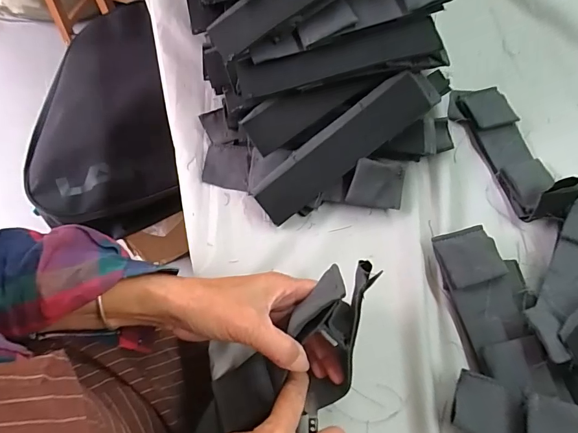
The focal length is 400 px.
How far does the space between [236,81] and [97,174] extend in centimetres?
49.9

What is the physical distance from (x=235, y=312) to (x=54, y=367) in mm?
112

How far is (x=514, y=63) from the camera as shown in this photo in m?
0.493

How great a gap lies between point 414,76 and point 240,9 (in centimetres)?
17.5

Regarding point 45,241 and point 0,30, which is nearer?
point 45,241

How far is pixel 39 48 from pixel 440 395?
1931mm

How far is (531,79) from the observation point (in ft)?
1.603

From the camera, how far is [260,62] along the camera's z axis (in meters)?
0.374

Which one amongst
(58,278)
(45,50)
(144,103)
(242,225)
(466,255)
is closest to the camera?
(58,278)

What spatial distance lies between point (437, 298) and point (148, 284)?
249 mm

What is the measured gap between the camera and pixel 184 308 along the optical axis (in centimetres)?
28.3

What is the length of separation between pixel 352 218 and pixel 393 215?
1.55 inches

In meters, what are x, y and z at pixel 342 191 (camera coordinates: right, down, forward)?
(0.052, -0.024, 0.389)

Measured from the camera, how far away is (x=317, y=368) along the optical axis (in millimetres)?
323

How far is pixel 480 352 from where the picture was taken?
1.075ft

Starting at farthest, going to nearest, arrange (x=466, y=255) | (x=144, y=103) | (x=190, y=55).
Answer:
(x=144, y=103) > (x=190, y=55) > (x=466, y=255)

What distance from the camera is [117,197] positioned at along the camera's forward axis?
78.2cm

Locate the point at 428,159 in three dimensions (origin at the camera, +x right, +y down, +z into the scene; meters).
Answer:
(0.148, -0.060, 0.423)

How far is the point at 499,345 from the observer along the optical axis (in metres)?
0.323

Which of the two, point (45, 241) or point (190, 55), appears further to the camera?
point (190, 55)

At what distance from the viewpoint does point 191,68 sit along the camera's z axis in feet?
1.569

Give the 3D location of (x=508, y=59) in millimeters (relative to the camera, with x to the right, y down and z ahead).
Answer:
(272, -195, 494)

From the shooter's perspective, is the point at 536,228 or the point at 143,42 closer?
the point at 536,228
